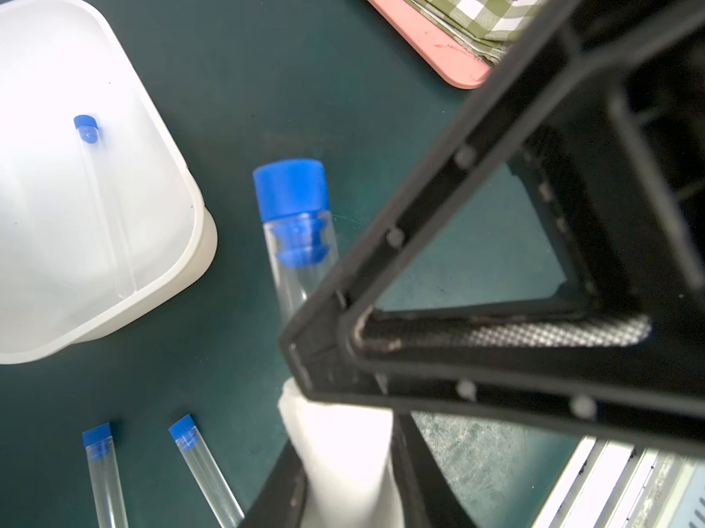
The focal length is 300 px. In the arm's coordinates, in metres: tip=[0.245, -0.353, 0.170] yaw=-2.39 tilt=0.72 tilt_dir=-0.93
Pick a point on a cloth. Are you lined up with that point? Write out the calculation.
Cloth: at (486, 24)
Where the gripper would land, going straight down: (354, 422)
Error right in the image: about 0.160 m
Error up in the image: about 0.331 m
Image right, in the arm's axes = (cos(yaw), sin(yaw)) = (cos(-2.39), sin(-2.39)) = (-0.731, -0.683)
Image up, in the arm's axes = (-sin(yaw), cos(yaw)) = (0.683, -0.731)
Move = error right * image right + error up * image up = 0.160 * (-0.731, -0.683) + 0.331 * (0.683, -0.731) = (0.109, -0.351) m
Target = tip + move = (0.245, -0.353) + (0.109, -0.351) = (0.354, -0.704) m
Distance to move = sqrt(0.109^2 + (-0.351)^2) = 0.368 m
Lined up (within 0.02 m)? 0.368 >= 0.02, so no
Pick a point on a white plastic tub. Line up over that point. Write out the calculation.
White plastic tub: at (34, 64)
Where the gripper would land, going straight down: (354, 422)
Error right in the image: about -0.264 m
Error up in the image: about 0.242 m
Image right, in the arm's axes = (cos(yaw), sin(yaw)) = (cos(-2.39), sin(-2.39)) = (-0.731, -0.683)
Image up, in the arm's axes = (-sin(yaw), cos(yaw)) = (0.683, -0.731)
Move = error right * image right + error up * image up = -0.264 * (-0.731, -0.683) + 0.242 * (0.683, -0.731) = (0.358, 0.003) m
Target = tip + move = (0.245, -0.353) + (0.358, 0.003) = (0.603, -0.350) m
Distance to move = sqrt(0.358^2 + 0.003^2) = 0.358 m
Lined up before the move (within 0.02 m)? 0.358 >= 0.02, so no
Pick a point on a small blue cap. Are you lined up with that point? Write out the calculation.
Small blue cap: at (95, 435)
Where the gripper would land, going straight down: (354, 422)
Error right in the image: about -0.178 m
Error up in the image: about -0.040 m
Image right, in the arm's axes = (cos(yaw), sin(yaw)) = (cos(-2.39), sin(-2.39)) = (-0.731, -0.683)
Image up, in the arm's axes = (-sin(yaw), cos(yaw)) = (0.683, -0.731)
Move = error right * image right + error up * image up = -0.178 * (-0.731, -0.683) + (-0.040) * (0.683, -0.731) = (0.103, 0.151) m
Target = tip + move = (0.245, -0.353) + (0.103, 0.151) = (0.348, -0.202) m
Distance to move = sqrt(0.103^2 + 0.151^2) = 0.183 m
Lined up (within 0.02 m)? 0.183 >= 0.02, so no
